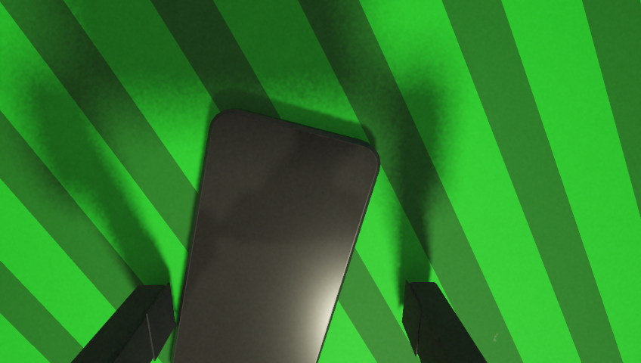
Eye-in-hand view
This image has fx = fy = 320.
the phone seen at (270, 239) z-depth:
0.140 metres
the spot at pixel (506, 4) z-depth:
0.124 metres
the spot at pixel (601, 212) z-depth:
0.150 metres
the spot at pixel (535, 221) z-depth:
0.151 metres
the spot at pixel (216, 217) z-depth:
0.136 metres
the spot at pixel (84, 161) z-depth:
0.136 metres
